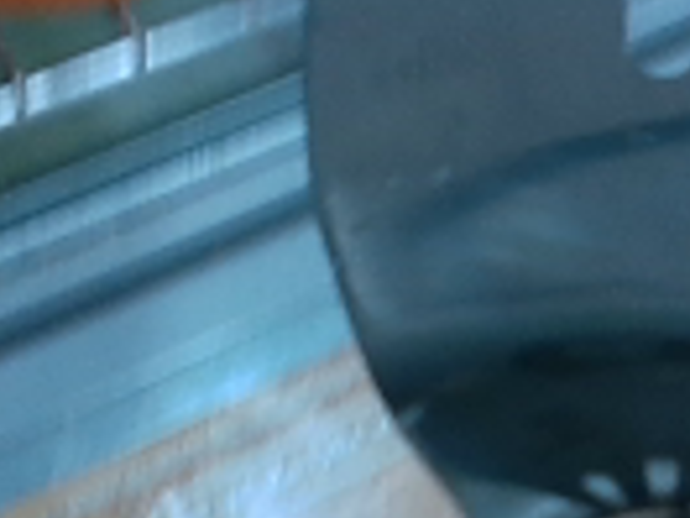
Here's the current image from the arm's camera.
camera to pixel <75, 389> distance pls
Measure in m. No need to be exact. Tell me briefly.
Pixel <75, 389> has a depth from the camera of 0.28 m.

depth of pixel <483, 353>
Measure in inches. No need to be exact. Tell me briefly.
In camera coordinates, pixel <483, 353> has a depth of 4 in.

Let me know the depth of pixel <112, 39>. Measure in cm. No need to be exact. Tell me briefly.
The depth of pixel <112, 39> is 24 cm.

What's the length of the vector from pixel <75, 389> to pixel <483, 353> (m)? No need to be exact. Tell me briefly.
Taking depth into account, pixel <75, 389> and pixel <483, 353> are 0.19 m apart.

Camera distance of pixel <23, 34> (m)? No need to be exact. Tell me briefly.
Relative to the camera, pixel <23, 34> sits at a depth of 0.24 m.

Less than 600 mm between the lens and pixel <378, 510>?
yep

